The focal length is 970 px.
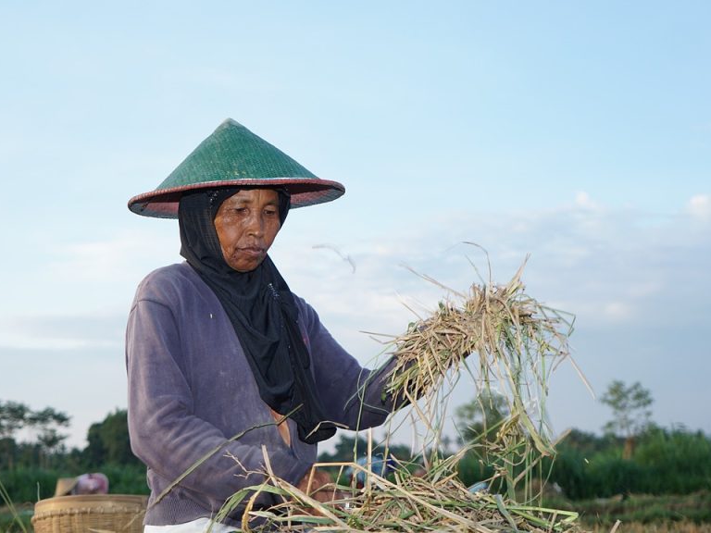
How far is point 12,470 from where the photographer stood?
483 inches

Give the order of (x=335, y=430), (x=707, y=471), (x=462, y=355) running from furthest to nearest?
(x=707, y=471) > (x=335, y=430) > (x=462, y=355)

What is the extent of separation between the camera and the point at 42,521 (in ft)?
16.0

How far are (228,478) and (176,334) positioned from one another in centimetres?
60

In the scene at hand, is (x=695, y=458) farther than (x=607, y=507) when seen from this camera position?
Yes

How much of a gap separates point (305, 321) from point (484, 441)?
1.15m

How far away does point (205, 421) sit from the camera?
3257 millimetres

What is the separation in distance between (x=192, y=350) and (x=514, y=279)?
3.85 ft

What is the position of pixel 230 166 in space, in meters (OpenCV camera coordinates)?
(-0.46, -0.37, 3.62)

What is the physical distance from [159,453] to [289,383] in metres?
0.59

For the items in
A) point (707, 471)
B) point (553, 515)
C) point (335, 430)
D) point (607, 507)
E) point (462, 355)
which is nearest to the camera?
point (553, 515)

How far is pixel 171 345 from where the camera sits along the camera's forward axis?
11.1ft

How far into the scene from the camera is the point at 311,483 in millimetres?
2968

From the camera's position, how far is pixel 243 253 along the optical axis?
3581 mm

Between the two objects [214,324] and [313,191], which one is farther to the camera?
[313,191]

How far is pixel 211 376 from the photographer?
3470 mm

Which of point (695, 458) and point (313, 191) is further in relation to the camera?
point (695, 458)

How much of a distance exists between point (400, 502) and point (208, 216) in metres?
1.42

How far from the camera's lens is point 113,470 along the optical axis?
12138mm

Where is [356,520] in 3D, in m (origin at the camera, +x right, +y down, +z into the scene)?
(0.00, 0.67, 2.57)

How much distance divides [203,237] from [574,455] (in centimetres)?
897

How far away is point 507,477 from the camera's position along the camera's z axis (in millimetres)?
2913

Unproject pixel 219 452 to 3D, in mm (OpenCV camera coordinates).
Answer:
(-438, 599, 3128)
